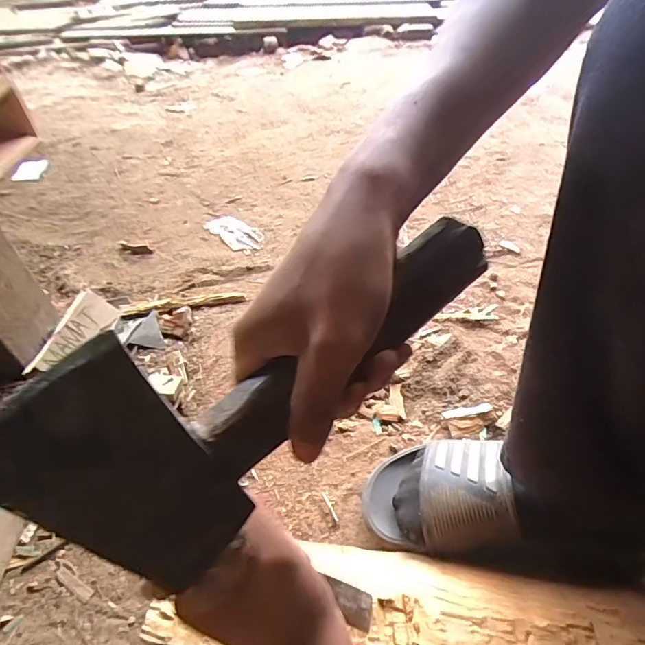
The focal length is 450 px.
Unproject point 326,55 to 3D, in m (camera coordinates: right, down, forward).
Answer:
(0.013, -0.901, 1.517)

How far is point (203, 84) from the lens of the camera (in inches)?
54.09

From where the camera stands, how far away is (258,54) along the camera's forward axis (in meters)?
1.493

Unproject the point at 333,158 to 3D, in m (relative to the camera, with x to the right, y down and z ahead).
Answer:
(0.025, -0.361, 0.989)

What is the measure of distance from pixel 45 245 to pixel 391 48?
126.6 cm

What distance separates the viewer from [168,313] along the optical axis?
25.99 inches

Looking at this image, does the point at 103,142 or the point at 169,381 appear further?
the point at 103,142

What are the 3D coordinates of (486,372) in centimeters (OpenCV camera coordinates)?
(20.8, 6.3, 56.9)

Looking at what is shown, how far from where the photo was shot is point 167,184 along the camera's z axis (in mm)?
944

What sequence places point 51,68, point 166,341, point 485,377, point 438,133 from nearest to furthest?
point 438,133 → point 485,377 → point 166,341 → point 51,68

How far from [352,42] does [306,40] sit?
6.27 inches

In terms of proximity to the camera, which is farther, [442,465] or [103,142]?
[103,142]

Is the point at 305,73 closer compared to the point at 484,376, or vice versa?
the point at 484,376

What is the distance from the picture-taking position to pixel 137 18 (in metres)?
1.510

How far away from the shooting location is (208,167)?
3.216 feet

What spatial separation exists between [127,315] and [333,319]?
0.570 m

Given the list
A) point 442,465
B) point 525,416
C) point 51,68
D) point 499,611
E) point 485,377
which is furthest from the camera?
point 51,68

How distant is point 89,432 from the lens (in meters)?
0.164

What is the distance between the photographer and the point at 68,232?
0.856m

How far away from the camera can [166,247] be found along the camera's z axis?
0.797 m

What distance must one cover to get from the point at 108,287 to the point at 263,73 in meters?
1.040

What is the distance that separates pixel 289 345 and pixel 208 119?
1.133m

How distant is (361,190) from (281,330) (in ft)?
0.229
